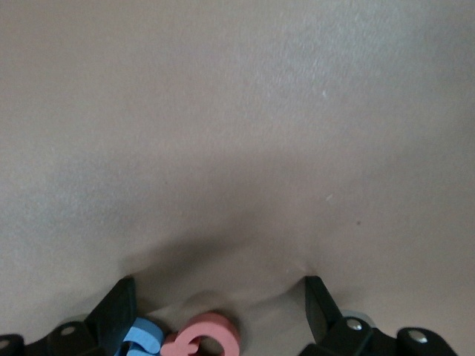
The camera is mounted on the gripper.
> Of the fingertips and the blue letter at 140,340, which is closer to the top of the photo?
The fingertips.
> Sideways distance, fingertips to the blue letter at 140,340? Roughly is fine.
Left 4cm.
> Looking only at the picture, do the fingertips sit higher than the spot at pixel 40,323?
Yes.
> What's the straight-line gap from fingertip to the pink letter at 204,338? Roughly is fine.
Roughly 3cm.
